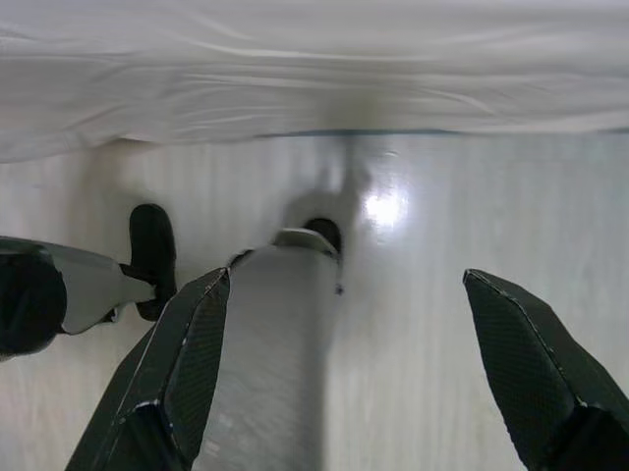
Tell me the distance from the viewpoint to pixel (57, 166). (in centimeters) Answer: 69.3 cm
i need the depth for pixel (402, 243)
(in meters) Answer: 0.595 m
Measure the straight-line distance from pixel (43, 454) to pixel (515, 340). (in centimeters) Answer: 91.8 cm
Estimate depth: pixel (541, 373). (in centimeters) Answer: 7.5 cm
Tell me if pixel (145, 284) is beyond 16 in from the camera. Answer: yes
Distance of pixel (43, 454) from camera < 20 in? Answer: no
